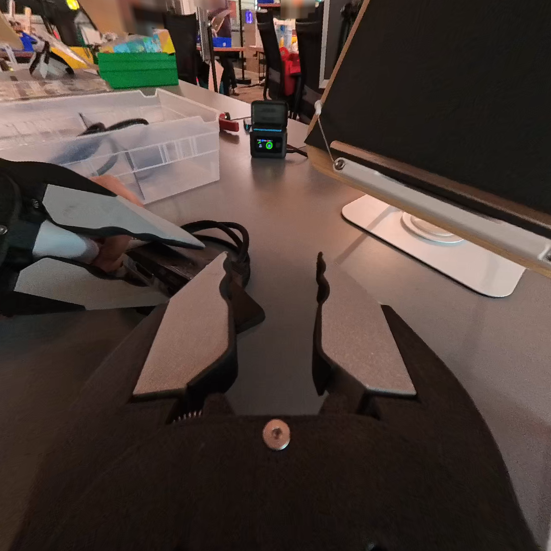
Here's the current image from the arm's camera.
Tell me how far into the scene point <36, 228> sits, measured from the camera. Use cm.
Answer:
~15.5 cm
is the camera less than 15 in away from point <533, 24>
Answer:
Yes
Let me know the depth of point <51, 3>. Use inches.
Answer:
~128.9 in
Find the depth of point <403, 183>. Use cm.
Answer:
~22.2 cm
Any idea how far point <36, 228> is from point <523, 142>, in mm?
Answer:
~352 mm
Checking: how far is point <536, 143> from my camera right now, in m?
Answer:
~0.169 m
